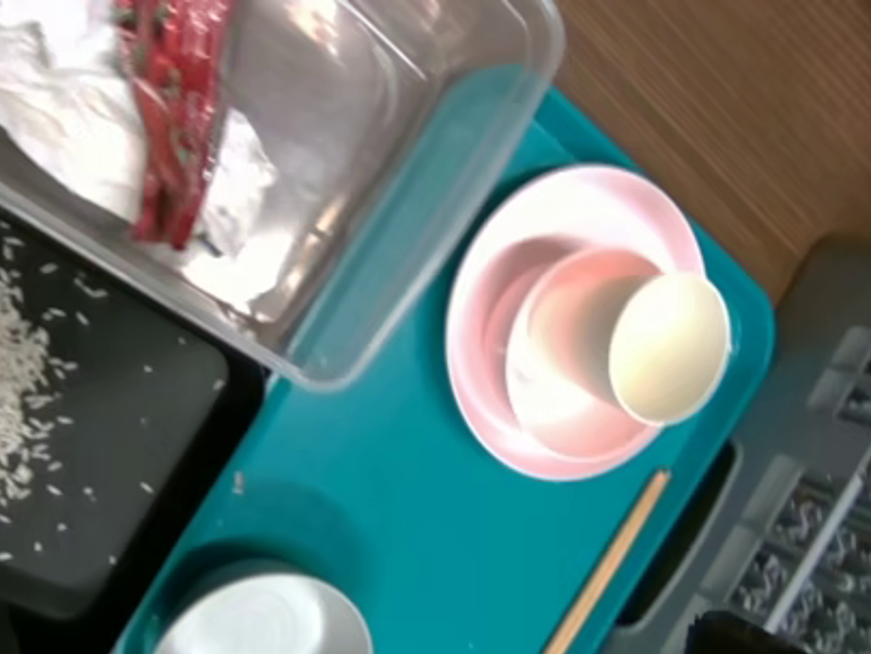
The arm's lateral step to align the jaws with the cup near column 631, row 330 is 135mm right.
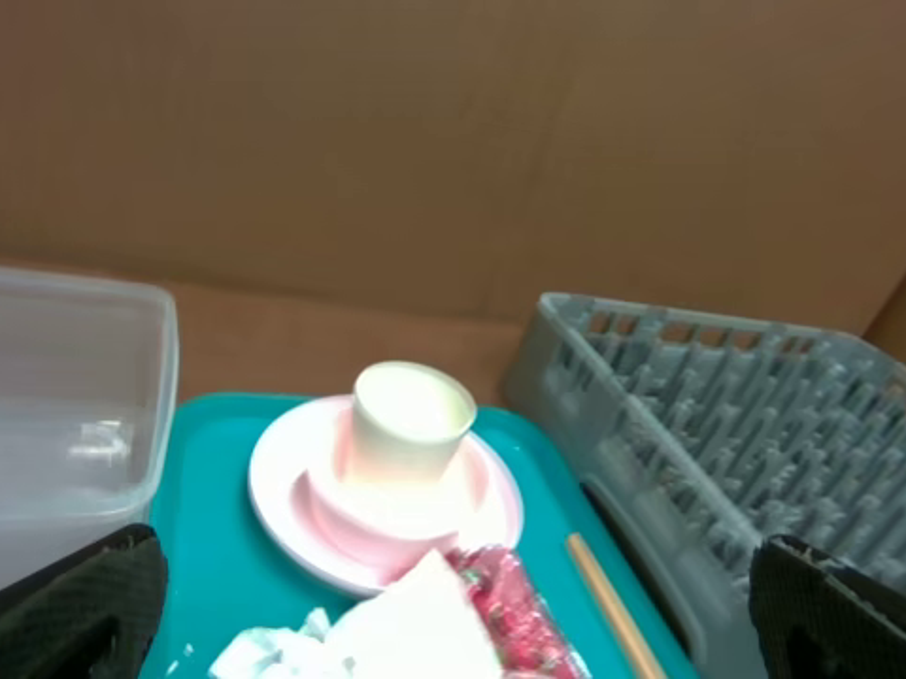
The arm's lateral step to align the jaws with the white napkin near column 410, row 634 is 25mm left.
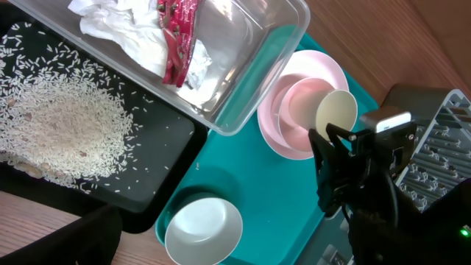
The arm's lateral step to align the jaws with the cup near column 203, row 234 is 57mm left.
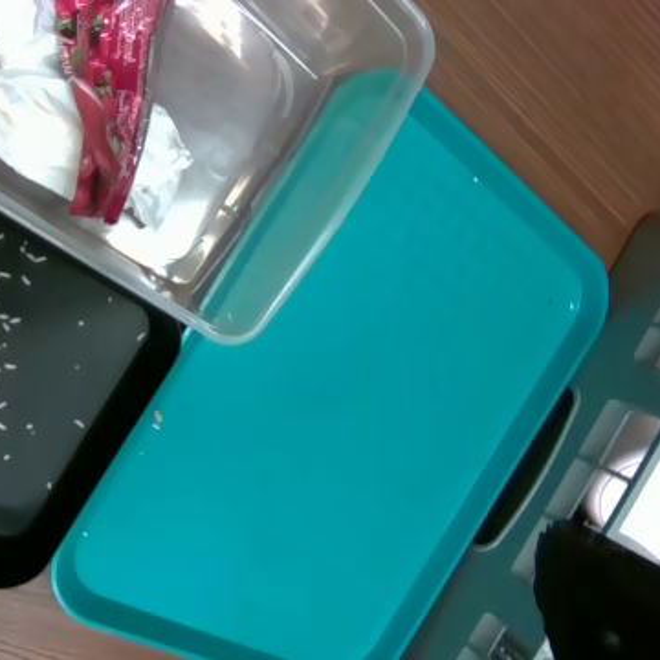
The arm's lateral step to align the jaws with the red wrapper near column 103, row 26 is 73mm left.
